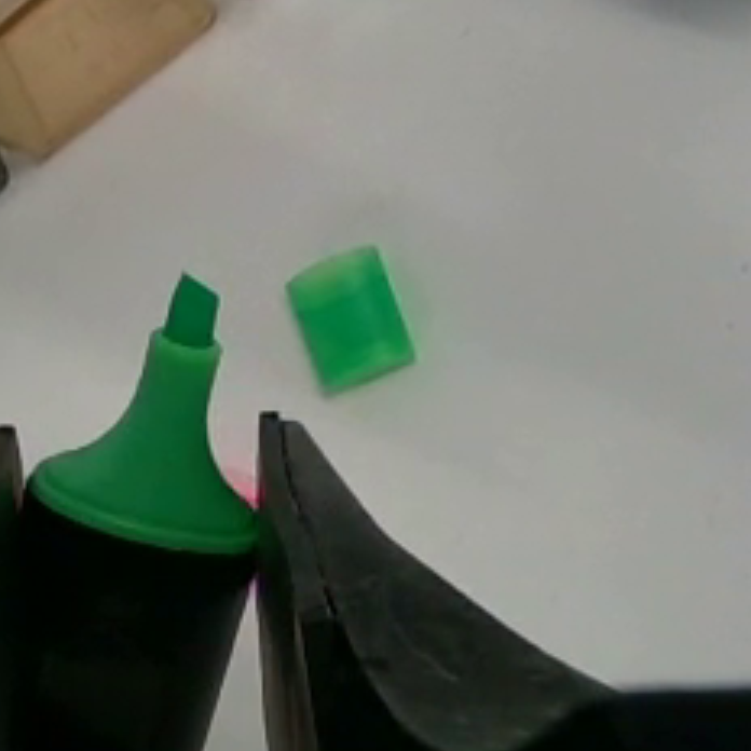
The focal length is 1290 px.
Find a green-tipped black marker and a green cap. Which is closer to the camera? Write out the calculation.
Green-tipped black marker: at (134, 538), depth: about 13.1 cm
Green cap: at (357, 338), depth: about 32.3 cm
Compare the depths: 13.1 < 32.3
Answer: green-tipped black marker
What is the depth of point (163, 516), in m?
0.133
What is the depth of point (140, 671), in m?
0.139
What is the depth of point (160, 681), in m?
0.140
